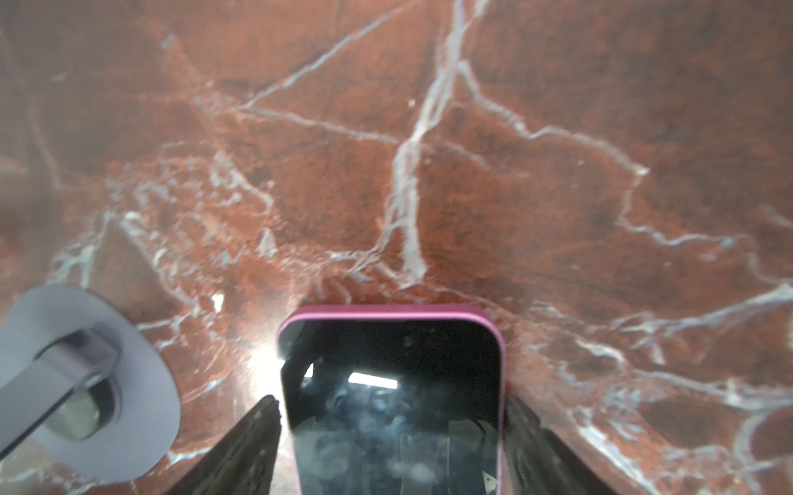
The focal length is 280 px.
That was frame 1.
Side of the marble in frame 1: right.
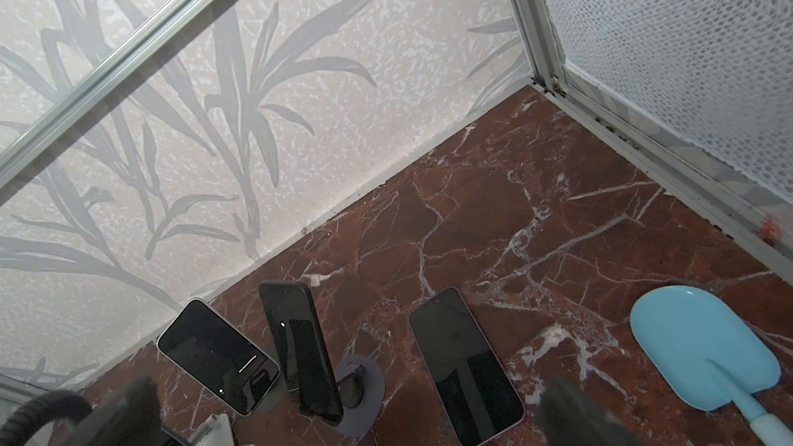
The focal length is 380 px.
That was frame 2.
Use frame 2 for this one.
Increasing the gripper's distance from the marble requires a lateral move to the left.
